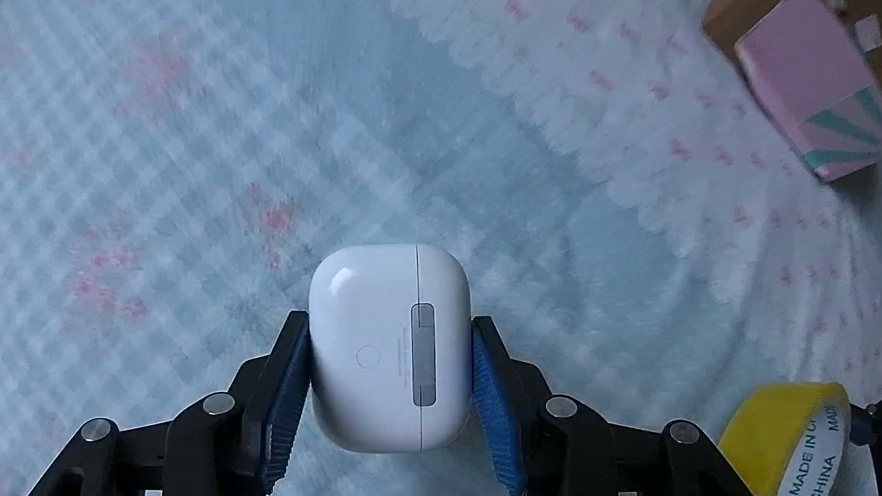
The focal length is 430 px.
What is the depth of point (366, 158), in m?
0.178
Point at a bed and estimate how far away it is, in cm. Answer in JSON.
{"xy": [462, 85], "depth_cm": 18.9}
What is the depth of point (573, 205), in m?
0.180
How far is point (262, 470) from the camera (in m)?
0.063
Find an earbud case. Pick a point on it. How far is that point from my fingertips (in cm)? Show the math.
Where the fingertips would meet: pixel (393, 332), depth ≈ 13.1 cm
Earbud case: pixel (389, 349), depth ≈ 9.5 cm
Forward = object depth − fingertip depth = 9.5 − 13.1 = -3.6 cm
Right of the fingertips ≈ -0.1 cm
Down from the fingertips ≈ -0.5 cm
Straight-line distance = √(forward² + right² + down²) = √((-3.6)² + (-0.1)² + (-0.5)²) = 3.6 cm
